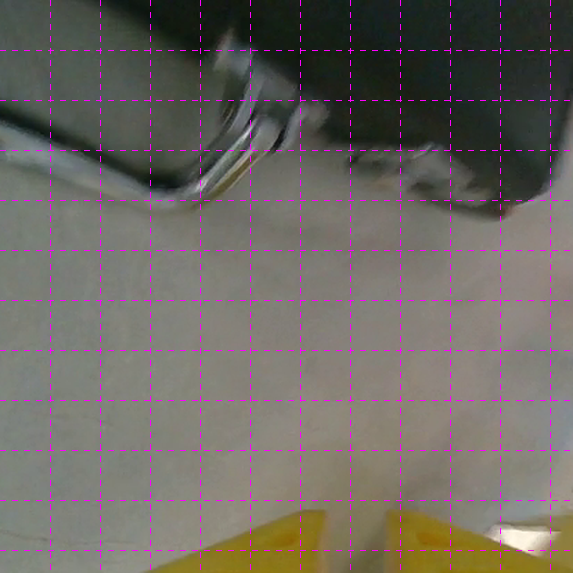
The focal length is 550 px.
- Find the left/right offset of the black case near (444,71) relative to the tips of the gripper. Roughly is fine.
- Right: 21 millimetres.
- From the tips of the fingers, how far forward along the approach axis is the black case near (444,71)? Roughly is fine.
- ~71 millimetres.
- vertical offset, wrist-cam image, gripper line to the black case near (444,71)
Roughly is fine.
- Up: 72 millimetres.
